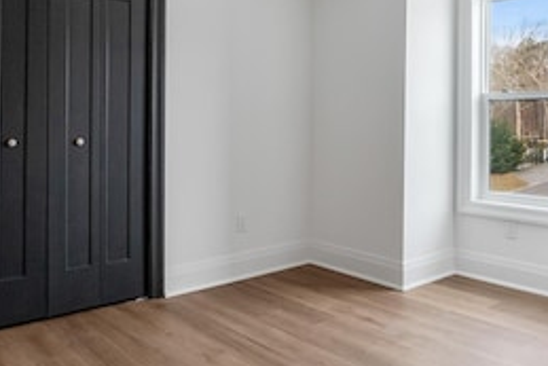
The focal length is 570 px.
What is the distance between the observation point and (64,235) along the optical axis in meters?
3.53

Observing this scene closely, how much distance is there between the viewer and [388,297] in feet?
12.6

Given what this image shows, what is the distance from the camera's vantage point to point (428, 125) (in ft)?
13.3

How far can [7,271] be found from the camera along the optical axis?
11.0ft

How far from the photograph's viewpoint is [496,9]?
13.3ft

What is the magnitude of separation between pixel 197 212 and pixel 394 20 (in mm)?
1929

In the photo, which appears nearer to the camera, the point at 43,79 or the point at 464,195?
the point at 43,79

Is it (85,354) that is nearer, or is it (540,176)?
(85,354)

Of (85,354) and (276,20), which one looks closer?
(85,354)

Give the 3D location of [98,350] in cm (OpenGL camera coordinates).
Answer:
(-86, -81, -307)

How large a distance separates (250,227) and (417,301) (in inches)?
52.9

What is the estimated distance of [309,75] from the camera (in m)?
4.59

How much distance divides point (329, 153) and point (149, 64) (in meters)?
1.55

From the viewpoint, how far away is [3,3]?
316 centimetres

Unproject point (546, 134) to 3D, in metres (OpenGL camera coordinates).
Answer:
(1.93, 0.35, -3.87)

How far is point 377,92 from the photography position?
13.3 feet

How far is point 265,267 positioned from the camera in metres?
4.45

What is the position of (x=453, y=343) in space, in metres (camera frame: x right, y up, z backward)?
(0.95, -0.82, -3.03)

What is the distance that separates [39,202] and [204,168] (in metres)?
1.11

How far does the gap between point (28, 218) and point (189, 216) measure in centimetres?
104

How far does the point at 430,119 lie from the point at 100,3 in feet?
7.74
